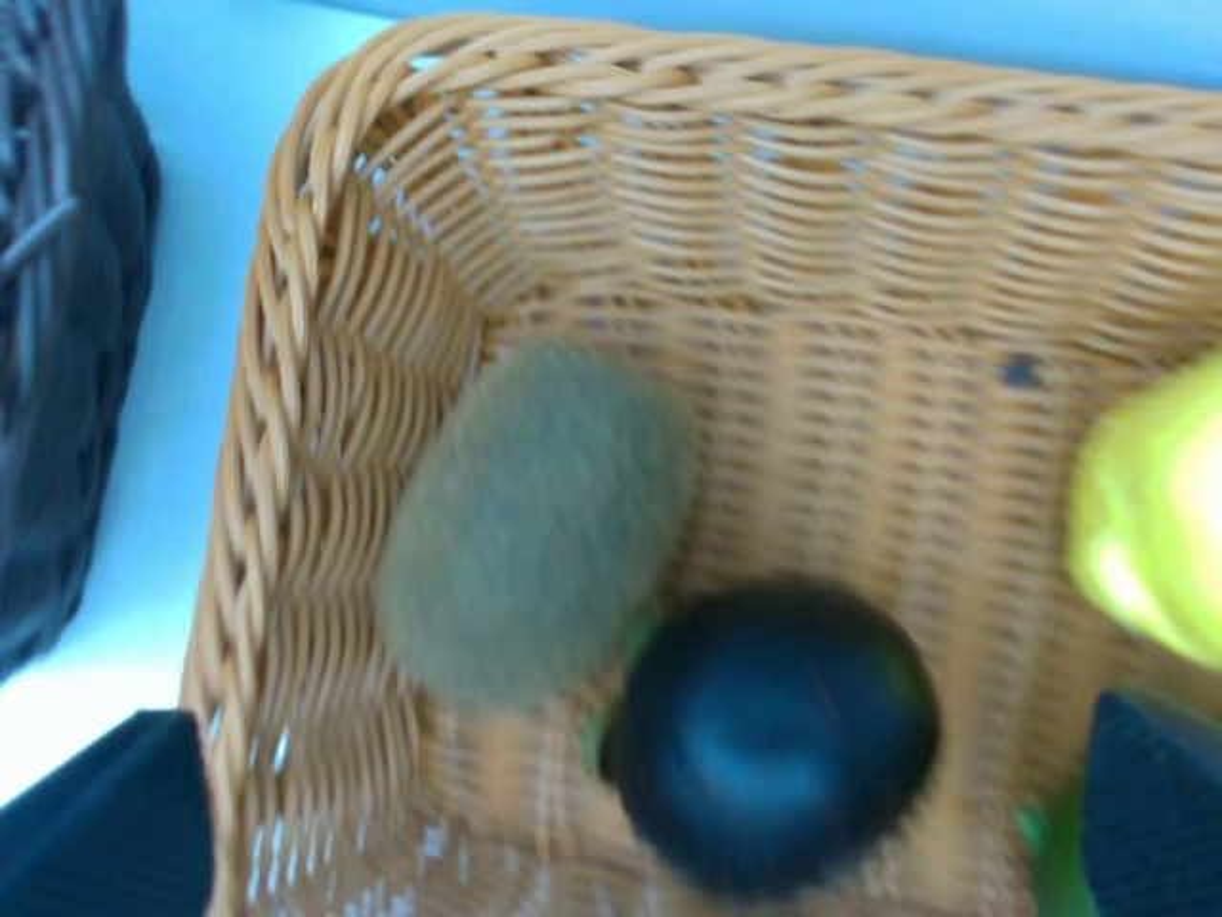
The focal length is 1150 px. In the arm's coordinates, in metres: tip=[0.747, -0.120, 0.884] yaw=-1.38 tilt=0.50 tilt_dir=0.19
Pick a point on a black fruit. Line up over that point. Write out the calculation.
Black fruit: at (774, 734)
Where the gripper would land: (636, 685)
Gap right in the picture: about 0.024 m
Gap up in the picture: about -0.008 m
Picture right, in the arm's axes = (cos(yaw), sin(yaw)) = (cos(-1.38), sin(-1.38)) = (0.190, -0.982)
Picture up, in the arm's axes = (-sin(yaw), cos(yaw)) = (0.982, 0.190)
Move = gap right * picture right + gap up * picture up = 0.024 * (0.190, -0.982) + (-0.008) * (0.982, 0.190) = (-0.003, -0.025) m
New position = tip + move = (0.747, -0.120) + (-0.003, -0.025) = (0.744, -0.145) m
Length of the move = sqrt((-0.003)^2 + (-0.025)^2) = 0.025 m
Already lined up (within 0.02 m)? 0.025 >= 0.02, so no
